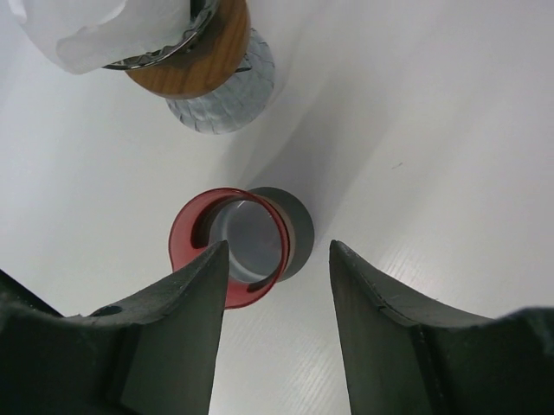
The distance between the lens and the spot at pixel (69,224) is 36.3 centimetres.
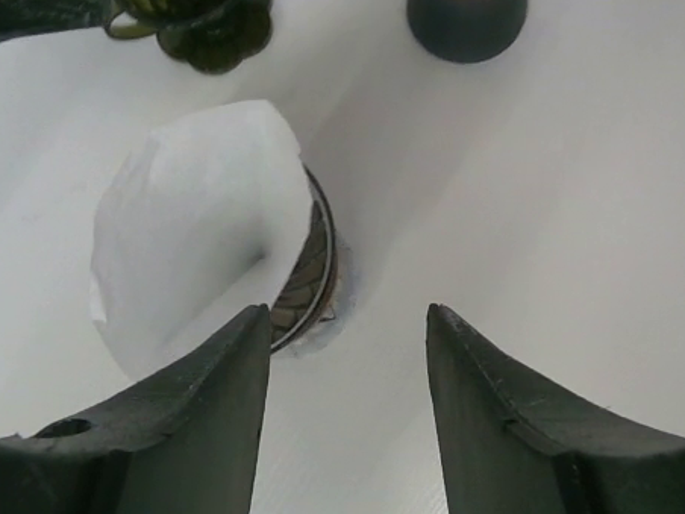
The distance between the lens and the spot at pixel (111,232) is 25.1 centimetres.
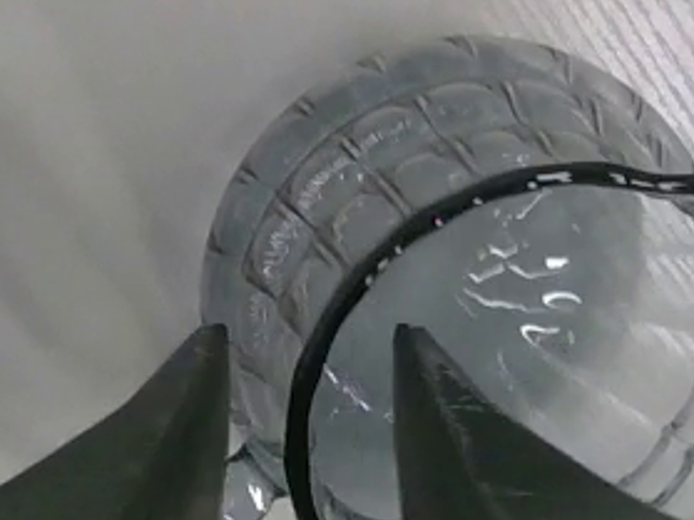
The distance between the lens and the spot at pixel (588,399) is 22.9 centimetres.
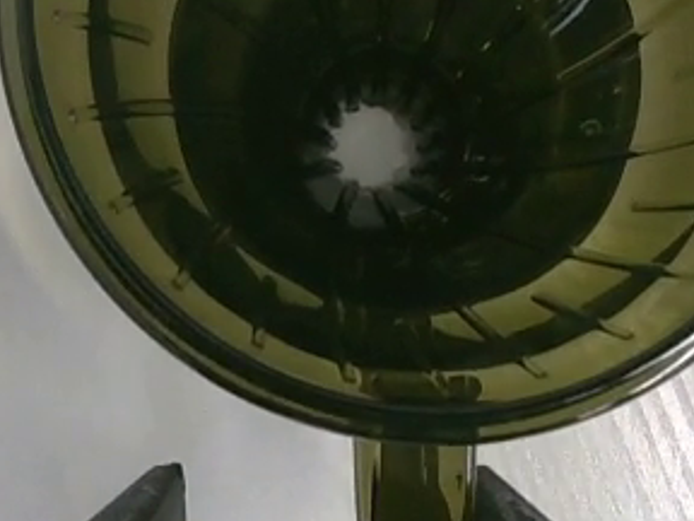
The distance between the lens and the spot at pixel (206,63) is 15.3 centimetres.
